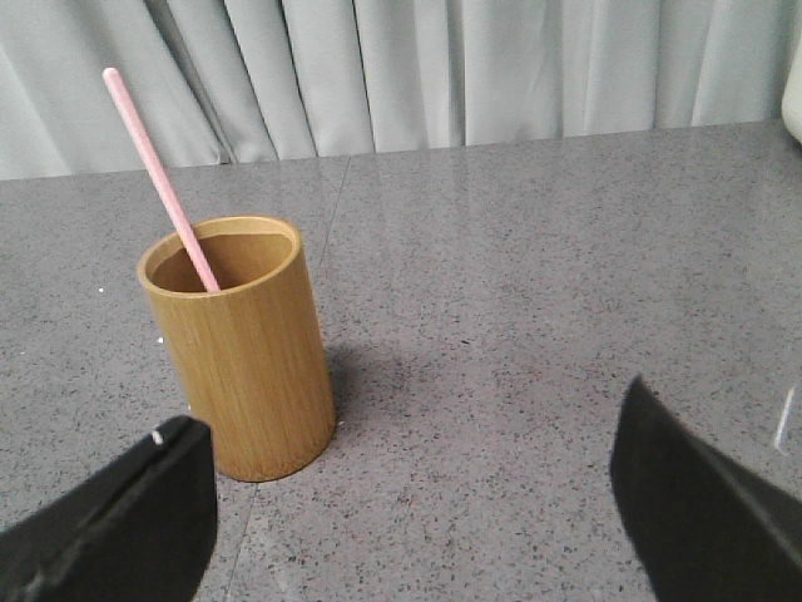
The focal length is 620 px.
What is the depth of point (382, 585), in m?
0.298
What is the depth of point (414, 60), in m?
0.693
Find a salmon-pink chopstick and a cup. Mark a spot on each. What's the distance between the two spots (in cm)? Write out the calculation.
Salmon-pink chopstick: pixel (113, 78), depth ≈ 31.3 cm
Cup: pixel (243, 344), depth ≈ 30.0 cm
Difference across the image ≈ 14.9 cm
Depth difference = 31.3 − 30.0 = 1.3 cm
Total distance = √(difference across the image² + depth difference²) = √(14.9² + 1.3²) = 15.0 cm
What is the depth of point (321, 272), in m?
0.535
